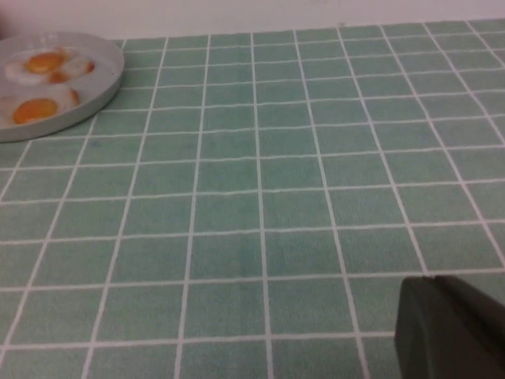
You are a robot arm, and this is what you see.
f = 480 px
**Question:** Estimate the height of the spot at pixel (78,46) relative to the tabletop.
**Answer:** about 1.5 centimeters

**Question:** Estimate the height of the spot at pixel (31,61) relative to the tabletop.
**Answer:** about 1.6 centimeters

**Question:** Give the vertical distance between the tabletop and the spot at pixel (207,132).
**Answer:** about 0.0 centimeters

